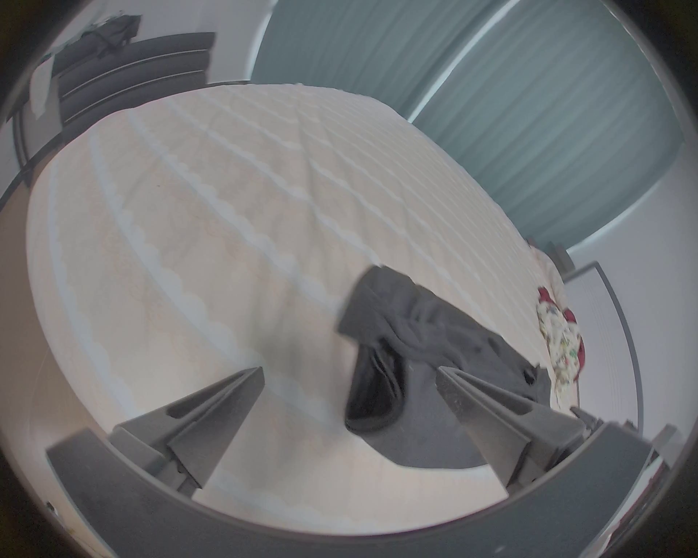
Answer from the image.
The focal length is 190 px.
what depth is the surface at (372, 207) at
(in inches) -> 10.0 inches.
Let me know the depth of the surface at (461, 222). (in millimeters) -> 408 millimeters.
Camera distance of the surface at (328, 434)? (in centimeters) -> 10.9 centimeters.
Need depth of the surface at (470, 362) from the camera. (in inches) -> 7.4 inches.
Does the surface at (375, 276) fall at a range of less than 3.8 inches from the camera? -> No.
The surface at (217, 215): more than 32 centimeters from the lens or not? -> No.
